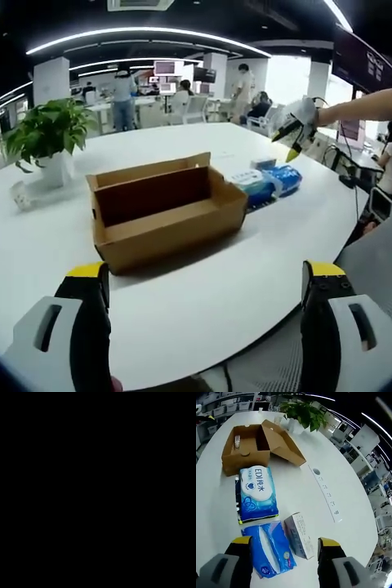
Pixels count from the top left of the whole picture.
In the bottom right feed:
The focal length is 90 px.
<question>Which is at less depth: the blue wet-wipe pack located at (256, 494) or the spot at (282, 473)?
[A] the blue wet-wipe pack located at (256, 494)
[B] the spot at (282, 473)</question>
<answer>A</answer>
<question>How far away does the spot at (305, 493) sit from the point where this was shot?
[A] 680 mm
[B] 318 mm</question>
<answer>B</answer>
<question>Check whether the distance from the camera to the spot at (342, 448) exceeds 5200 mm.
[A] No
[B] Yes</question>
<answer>A</answer>
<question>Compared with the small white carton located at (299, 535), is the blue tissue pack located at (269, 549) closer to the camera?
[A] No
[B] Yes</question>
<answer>B</answer>
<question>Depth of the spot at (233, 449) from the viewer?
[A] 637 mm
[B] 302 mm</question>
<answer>B</answer>
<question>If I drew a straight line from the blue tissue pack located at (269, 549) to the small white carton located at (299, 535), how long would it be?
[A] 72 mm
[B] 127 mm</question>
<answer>A</answer>
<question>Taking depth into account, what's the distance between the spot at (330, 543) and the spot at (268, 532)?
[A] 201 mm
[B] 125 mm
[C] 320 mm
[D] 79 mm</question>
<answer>B</answer>
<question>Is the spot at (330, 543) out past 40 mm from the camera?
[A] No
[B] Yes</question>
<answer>B</answer>
